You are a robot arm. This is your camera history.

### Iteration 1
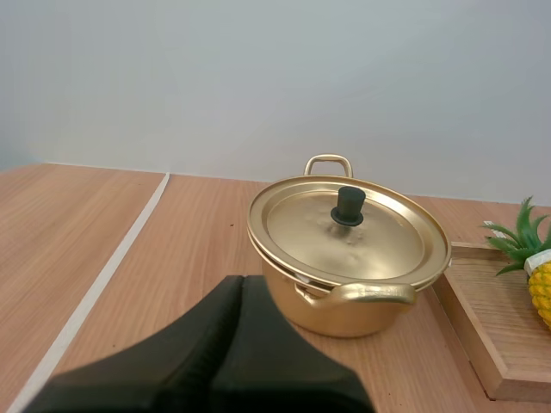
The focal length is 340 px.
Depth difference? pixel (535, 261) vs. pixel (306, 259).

57 mm.

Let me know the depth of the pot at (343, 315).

241 mm.


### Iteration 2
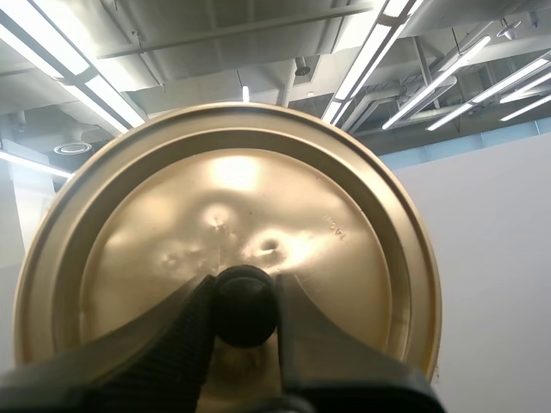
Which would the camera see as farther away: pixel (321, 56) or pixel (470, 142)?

Pixel (470, 142).

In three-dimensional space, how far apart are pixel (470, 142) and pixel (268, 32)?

3971 mm.

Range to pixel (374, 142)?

4869 mm.

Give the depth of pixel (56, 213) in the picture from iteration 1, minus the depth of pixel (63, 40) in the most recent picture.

-1257 mm.

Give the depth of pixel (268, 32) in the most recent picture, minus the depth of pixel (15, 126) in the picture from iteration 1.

1610 mm.

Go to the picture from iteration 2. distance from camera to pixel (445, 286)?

481 mm.

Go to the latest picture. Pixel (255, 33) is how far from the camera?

2061 mm.

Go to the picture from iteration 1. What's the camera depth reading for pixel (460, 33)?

392 mm.

